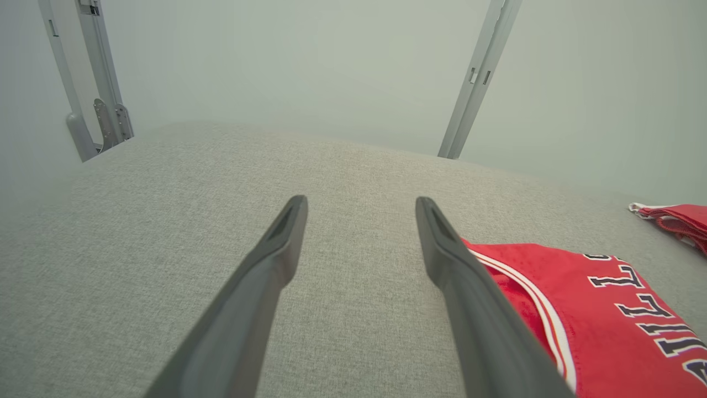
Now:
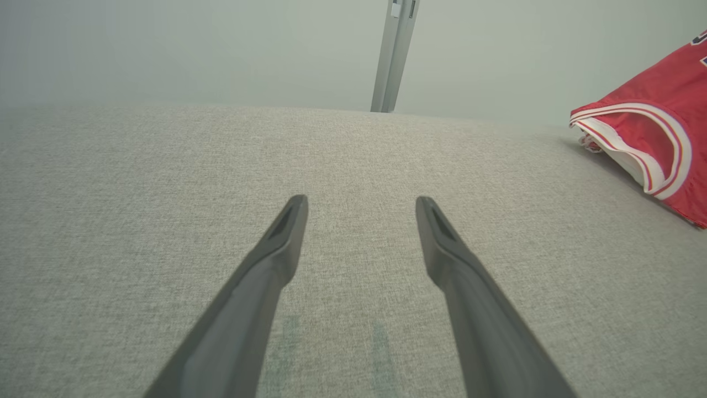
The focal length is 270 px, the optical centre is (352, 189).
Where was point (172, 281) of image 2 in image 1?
[327, 240]
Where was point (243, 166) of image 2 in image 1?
[359, 183]
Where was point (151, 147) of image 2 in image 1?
[299, 162]
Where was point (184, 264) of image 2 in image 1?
[333, 233]
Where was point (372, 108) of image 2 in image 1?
[439, 155]
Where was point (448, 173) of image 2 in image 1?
[505, 212]
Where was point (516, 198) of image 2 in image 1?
[559, 239]
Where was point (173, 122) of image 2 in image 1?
[308, 147]
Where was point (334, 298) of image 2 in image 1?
[423, 270]
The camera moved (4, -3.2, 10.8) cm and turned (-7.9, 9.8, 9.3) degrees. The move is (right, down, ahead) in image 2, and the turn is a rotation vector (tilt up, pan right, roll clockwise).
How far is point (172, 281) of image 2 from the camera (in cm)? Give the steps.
Match in image 1: (327, 240)
Lens distortion: small
With the camera's turn undone = (327, 240) rotated by (7.9, -9.8, -9.3) degrees = (286, 210)
Parallax in x = 286 - 172 = 114 px
Pixels from centre = 286 - 352 = -66 px
Depth = (focal length · move right - pixels from centre · move ahead) / parallax = (270 · 4 - (-66) · 10.8) / 114 = (1080 - (-712.8)) / 114 = 1792.8 / 114 = 15.7 cm
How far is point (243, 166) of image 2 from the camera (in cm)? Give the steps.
Match in image 1: (359, 183)
Lens distortion: small
With the camera's turn undone = (359, 183) rotated by (7.9, -9.8, -9.3) degrees = (308, 148)
Parallax in x = 308 - 243 = 65 px
Pixels from centre = 308 - 352 = -44 px
Depth = (focal length · move right - pixels from centre · move ahead) / parallax = (270 · 4 - (-44) · 10.8) / 65 = (1080 - (-475.2)) / 65 = 1555.2 / 65 = 23.9 cm
